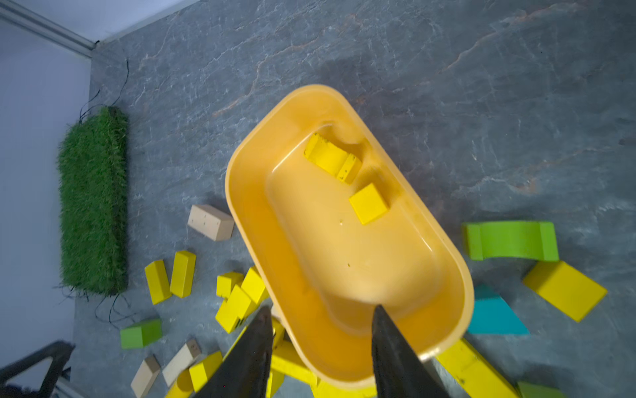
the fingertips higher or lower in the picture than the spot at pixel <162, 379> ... higher
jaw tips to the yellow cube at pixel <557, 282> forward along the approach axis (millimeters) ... 62
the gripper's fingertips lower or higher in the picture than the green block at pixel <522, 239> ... lower
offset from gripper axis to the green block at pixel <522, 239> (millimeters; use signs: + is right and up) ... [171, -30]
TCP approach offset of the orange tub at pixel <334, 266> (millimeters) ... 137
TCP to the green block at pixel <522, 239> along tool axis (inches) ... 3.6
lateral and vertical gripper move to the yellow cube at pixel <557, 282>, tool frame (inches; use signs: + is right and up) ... [7.1, -1.7]
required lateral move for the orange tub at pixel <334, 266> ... right
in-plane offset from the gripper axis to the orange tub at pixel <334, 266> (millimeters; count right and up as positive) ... [16, -100]
